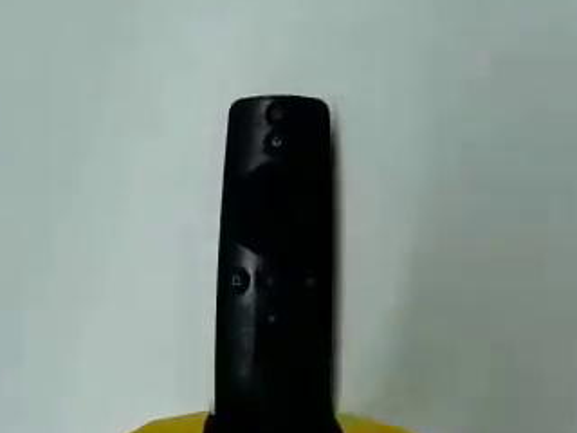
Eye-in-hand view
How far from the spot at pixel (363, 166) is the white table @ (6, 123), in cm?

It comes to 18.2 centimeters.

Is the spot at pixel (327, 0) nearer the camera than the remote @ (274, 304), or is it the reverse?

Should be the remote @ (274, 304).

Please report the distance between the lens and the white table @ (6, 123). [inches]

Approximately 6.2 inches.

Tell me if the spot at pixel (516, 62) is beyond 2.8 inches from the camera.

yes

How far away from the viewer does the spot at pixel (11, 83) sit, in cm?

It's 16.4 centimeters away.

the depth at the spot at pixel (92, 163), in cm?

The camera is 15.0 centimeters from the spot at pixel (92, 163).

